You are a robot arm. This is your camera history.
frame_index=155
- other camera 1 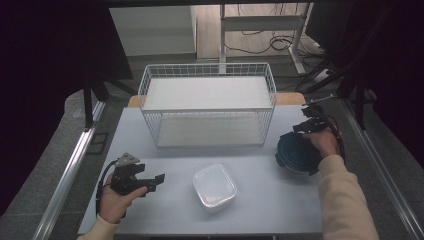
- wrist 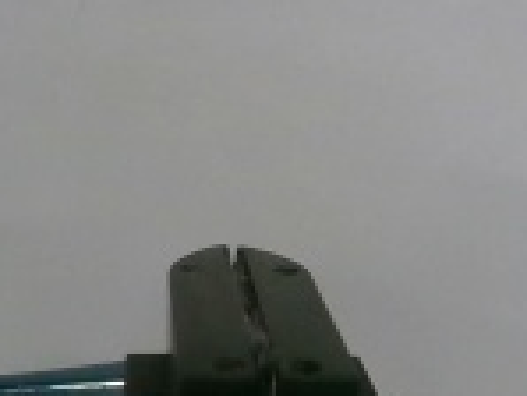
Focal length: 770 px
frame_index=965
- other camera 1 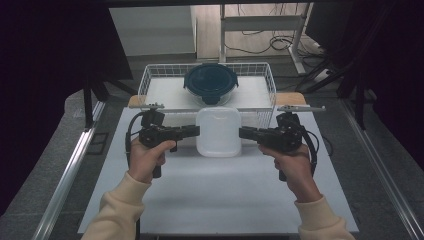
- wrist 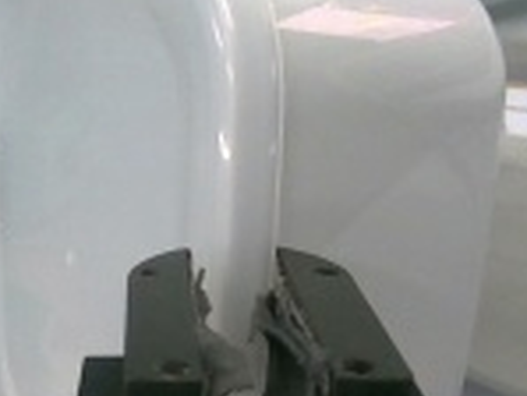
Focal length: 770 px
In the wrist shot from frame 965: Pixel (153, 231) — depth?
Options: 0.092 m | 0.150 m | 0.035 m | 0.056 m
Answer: 0.150 m
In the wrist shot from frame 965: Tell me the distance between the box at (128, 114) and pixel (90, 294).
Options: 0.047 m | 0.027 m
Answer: 0.047 m
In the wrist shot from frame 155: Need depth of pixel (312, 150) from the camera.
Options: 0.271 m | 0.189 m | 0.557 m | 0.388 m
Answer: 0.189 m
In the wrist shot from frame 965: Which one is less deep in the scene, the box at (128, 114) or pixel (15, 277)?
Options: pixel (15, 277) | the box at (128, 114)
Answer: the box at (128, 114)
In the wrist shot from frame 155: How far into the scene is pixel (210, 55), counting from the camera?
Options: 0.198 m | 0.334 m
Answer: 0.198 m
